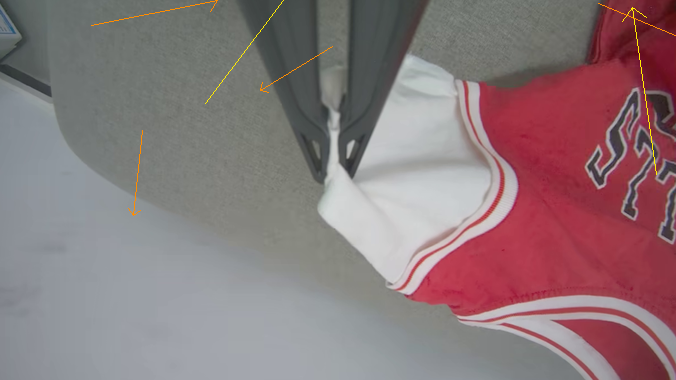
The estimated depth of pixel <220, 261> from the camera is 50.7 cm.
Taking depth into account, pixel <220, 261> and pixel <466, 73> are 49.1 cm apart.
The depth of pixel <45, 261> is 37.8 cm.
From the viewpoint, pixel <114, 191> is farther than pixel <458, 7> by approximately 32.8 cm.
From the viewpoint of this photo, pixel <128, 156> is 31.0 cm away.
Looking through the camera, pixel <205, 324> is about 41.5 cm away.
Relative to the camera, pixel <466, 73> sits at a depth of 20.8 cm.
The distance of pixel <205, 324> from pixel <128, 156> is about 27.3 cm.
